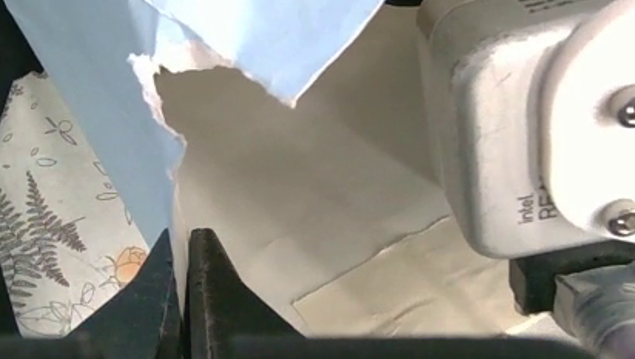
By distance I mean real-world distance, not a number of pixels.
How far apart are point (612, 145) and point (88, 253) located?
0.271m

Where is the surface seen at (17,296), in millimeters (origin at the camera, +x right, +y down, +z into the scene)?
(-147, 58, 308)

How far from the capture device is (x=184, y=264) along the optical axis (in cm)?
11.8

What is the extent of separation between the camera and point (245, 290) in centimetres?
10.3

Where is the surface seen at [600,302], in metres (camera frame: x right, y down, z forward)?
(0.044, 0.020, 0.116)

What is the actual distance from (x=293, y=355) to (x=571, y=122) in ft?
0.253

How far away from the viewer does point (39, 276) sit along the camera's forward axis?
0.312 metres

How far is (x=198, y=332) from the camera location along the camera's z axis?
8.7 centimetres

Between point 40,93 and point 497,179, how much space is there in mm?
281

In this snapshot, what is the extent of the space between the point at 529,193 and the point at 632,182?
1.4cm

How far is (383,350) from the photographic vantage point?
0.112ft

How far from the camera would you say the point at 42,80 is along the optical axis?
0.326 m

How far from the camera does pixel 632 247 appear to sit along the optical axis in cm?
11.9

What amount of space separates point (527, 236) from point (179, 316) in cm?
5.4

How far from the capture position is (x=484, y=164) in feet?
0.341

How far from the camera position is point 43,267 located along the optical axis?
12.34 inches

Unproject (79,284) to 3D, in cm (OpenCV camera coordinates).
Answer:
(-11.8, 5.2, 31.7)

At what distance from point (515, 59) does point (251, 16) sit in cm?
4.0
